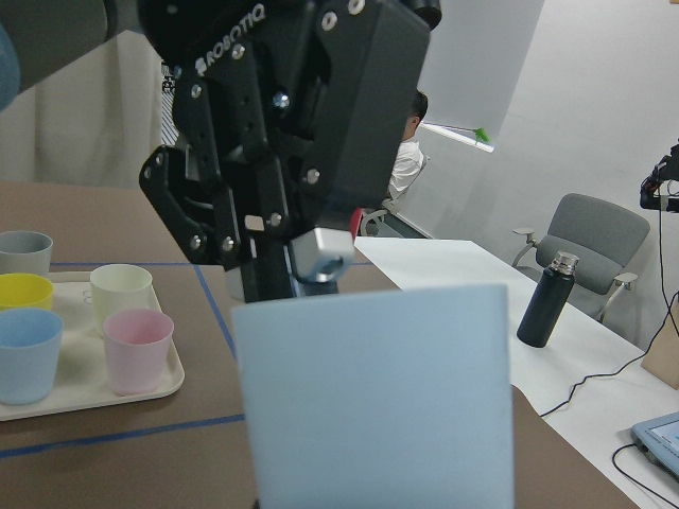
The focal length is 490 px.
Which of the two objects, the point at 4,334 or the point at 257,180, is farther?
the point at 4,334

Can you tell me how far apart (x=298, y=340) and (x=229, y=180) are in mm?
85

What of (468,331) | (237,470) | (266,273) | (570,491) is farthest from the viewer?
(570,491)

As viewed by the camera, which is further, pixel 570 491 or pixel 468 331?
pixel 570 491

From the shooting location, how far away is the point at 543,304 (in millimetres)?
1111

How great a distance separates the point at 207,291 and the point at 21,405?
347mm

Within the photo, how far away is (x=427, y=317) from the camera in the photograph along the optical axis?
120 millimetres

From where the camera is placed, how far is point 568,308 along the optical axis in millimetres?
1409

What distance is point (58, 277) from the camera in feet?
2.50

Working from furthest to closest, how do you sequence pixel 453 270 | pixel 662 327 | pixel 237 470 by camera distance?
1. pixel 453 270
2. pixel 662 327
3. pixel 237 470

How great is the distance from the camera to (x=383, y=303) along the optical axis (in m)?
0.12

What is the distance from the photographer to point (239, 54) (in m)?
0.18

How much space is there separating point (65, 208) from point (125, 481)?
28.08 inches

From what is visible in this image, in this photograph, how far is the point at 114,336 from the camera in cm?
57.2

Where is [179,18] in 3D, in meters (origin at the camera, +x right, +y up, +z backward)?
(-0.064, 0.094, -0.196)

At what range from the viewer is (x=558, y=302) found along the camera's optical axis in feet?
3.61

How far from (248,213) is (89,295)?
2.180 feet

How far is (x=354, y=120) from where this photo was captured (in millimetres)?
152

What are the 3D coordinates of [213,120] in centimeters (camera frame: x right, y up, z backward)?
(-4.9, 5.1, -18.8)

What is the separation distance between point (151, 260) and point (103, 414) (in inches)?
15.38

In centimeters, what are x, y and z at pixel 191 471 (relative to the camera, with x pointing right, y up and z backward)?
(-15.2, -22.3, -49.9)

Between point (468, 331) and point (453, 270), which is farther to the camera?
point (453, 270)

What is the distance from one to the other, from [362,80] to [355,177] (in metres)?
0.03
